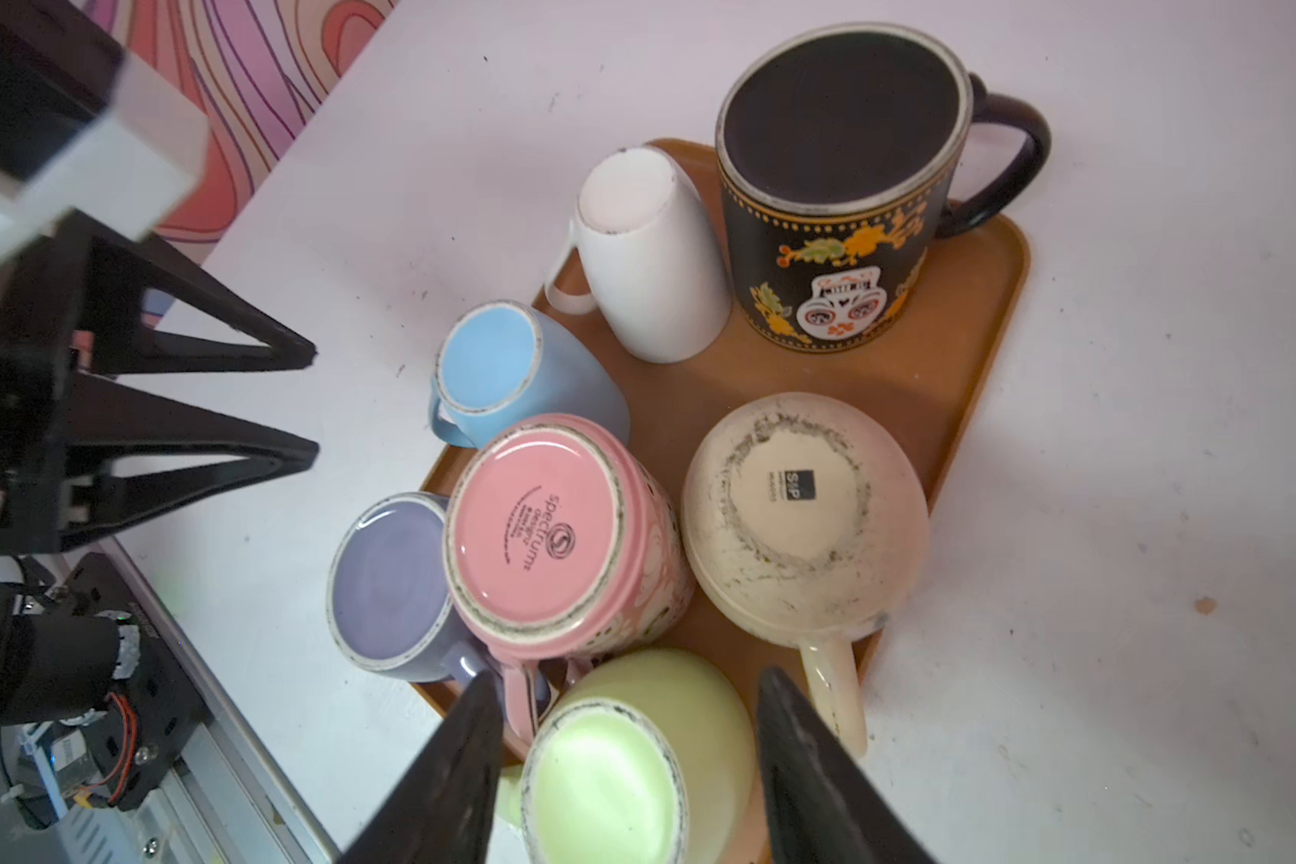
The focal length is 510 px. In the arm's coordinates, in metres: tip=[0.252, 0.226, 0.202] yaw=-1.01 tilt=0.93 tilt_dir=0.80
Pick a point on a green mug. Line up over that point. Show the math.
Green mug: at (612, 788)
Going straight down, the gripper lands at: (725, 668)
Error right in the picture ≈ -0.027 m
Error up in the picture ≈ -0.030 m
Picture right, in the arm's axes = (cos(yaw), sin(yaw)) = (cos(-1.01), sin(-1.01)) = (0.532, -0.847)
Picture up, in the arm's axes = (-sin(yaw), cos(yaw)) = (0.847, 0.532)
Move = error right · picture right + error up · picture up = -0.027 · (0.532, -0.847) + (-0.030) · (0.847, 0.532) = (-0.040, 0.007) m
New position = tip + move = (0.252, 0.226) + (-0.040, 0.007) = (0.212, 0.233) m
Distance to move = √((-0.040)² + 0.007²) = 0.041 m
Lined up before moving (within 0.02 m)? 0.041 ≥ 0.02, so no
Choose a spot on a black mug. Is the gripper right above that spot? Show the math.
Black mug: at (840, 185)
Going straight down, the gripper lands at: (725, 668)
Error right in the picture ≈ 0.073 m
Error up in the picture ≈ 0.167 m
Picture right, in the arm's axes = (cos(yaw), sin(yaw)) = (cos(-1.01), sin(-1.01)) = (0.532, -0.847)
Picture up, in the arm's axes = (-sin(yaw), cos(yaw)) = (0.847, 0.532)
Move = error right · picture right + error up · picture up = 0.073 · (0.532, -0.847) + 0.167 · (0.847, 0.532) = (0.180, 0.027) m
New position = tip + move = (0.252, 0.226) + (0.180, 0.027) = (0.432, 0.253) m
Distance to move = √(0.180² + 0.027²) = 0.182 m
Lined up (within 0.02 m)? 0.182 ≥ 0.02, so no
